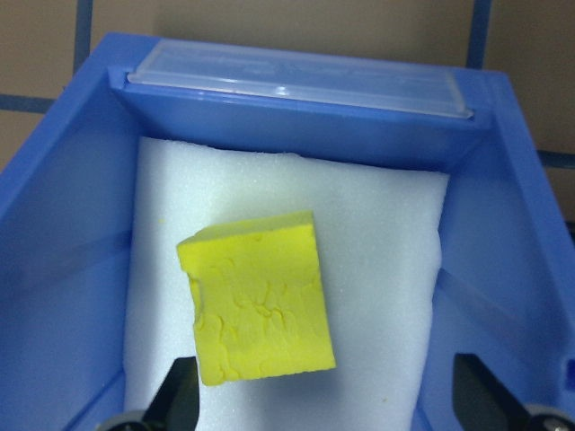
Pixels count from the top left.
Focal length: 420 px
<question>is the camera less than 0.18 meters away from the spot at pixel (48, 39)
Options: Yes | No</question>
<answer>No</answer>
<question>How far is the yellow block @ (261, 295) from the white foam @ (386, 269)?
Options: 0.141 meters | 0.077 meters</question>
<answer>0.077 meters</answer>
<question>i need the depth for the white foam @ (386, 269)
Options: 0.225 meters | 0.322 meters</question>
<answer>0.225 meters</answer>
